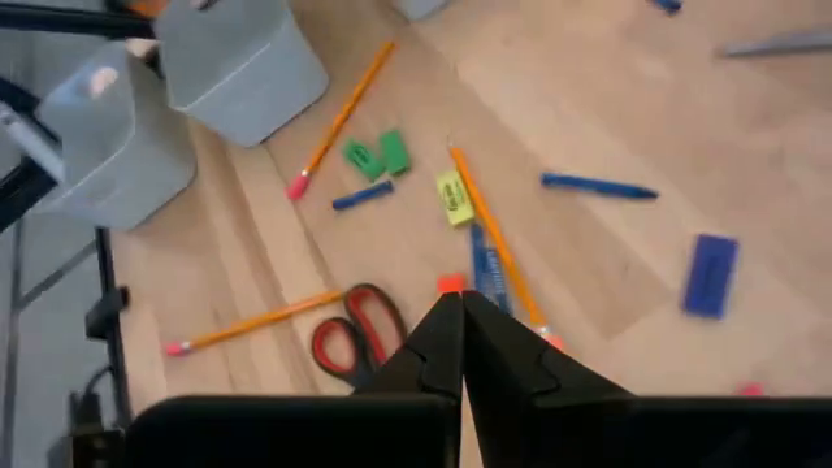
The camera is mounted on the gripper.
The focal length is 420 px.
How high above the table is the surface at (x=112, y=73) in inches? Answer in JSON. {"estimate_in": 2.4}
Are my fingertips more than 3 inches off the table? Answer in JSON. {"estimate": true}
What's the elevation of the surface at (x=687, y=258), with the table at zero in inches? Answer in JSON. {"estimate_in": 0.0}
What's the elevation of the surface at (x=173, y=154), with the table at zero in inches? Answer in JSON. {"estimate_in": 1.4}
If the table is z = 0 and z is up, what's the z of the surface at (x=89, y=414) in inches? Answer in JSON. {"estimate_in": 1.1}
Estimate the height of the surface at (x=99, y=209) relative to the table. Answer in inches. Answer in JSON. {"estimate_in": 1.9}
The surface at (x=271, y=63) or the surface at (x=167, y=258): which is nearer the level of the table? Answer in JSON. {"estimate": "surface at (x=167, y=258)"}
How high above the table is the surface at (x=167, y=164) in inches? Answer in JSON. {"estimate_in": 1.4}
